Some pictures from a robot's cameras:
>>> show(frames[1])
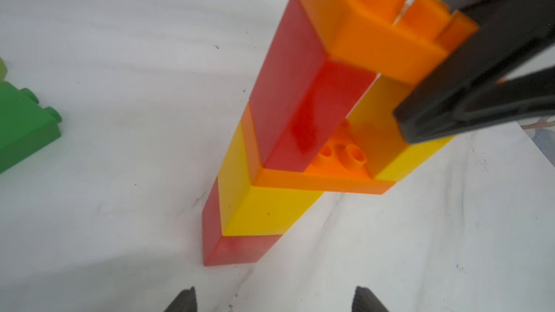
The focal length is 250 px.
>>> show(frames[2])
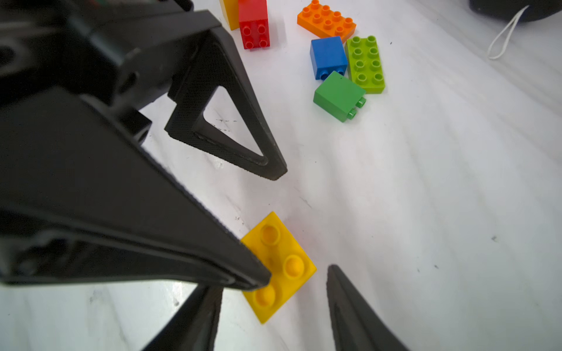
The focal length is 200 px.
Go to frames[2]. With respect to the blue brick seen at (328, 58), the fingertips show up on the left side of the frame.
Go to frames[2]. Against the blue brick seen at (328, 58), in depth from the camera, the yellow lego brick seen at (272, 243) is closer.
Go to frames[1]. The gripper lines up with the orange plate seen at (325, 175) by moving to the right.
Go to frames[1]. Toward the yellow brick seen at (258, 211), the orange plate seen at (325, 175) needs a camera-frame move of 2.3 centimeters left, 1.4 centimeters down and 1.3 centimeters forward.
